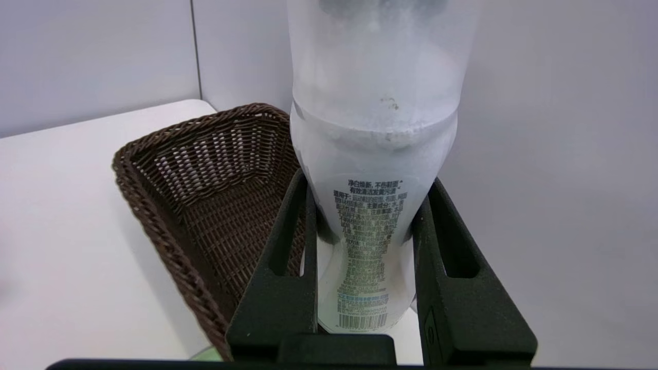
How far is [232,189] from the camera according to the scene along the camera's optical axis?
43.2 cm

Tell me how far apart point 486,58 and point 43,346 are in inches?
16.85

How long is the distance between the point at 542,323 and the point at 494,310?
0.254 meters

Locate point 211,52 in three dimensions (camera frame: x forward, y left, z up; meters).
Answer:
(0.527, 0.191, 0.214)

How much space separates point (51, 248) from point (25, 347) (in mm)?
106

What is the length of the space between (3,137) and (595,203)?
2.231 feet

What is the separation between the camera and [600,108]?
0.635 feet

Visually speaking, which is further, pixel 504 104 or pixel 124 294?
pixel 124 294

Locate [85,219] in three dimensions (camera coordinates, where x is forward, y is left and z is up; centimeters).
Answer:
(38.7, 28.8, -3.8)

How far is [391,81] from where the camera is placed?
7.0 centimetres

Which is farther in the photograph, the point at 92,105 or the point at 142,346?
the point at 92,105

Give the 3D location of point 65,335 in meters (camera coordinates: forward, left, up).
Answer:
(0.295, 0.238, -0.132)

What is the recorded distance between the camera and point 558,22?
196 mm

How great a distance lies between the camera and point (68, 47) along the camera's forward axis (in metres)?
0.443

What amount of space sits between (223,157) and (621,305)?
39.5 cm

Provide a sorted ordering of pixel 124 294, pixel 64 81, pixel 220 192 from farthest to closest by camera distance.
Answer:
pixel 64 81 → pixel 220 192 → pixel 124 294

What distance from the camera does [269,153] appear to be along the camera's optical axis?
1.430 feet

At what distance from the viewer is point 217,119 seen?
0.383m

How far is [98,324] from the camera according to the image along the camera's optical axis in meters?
0.306

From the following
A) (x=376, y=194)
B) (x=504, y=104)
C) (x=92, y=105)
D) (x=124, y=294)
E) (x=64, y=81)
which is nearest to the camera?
(x=376, y=194)

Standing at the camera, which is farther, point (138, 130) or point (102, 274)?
point (138, 130)

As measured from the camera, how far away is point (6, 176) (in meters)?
0.414

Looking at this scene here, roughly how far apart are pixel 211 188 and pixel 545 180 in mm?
351
